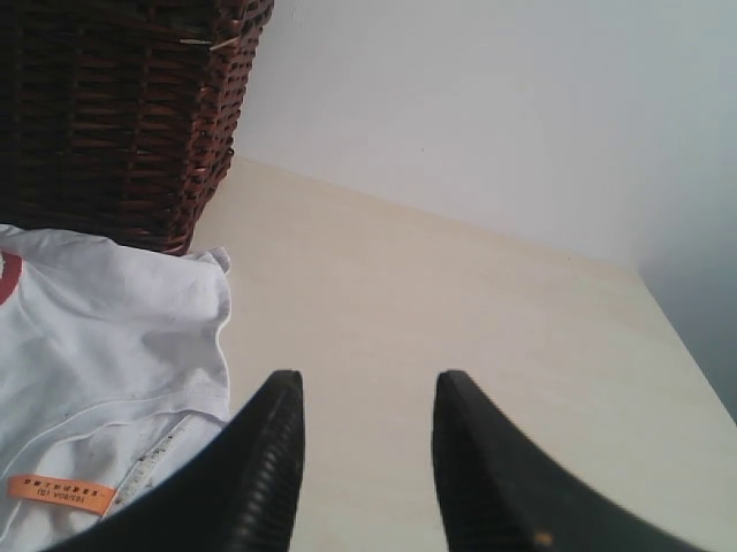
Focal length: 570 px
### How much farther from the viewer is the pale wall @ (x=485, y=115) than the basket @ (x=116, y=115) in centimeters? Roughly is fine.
24cm

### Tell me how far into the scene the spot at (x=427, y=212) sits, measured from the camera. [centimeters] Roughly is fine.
73cm

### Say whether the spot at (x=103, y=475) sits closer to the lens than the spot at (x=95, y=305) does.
Yes

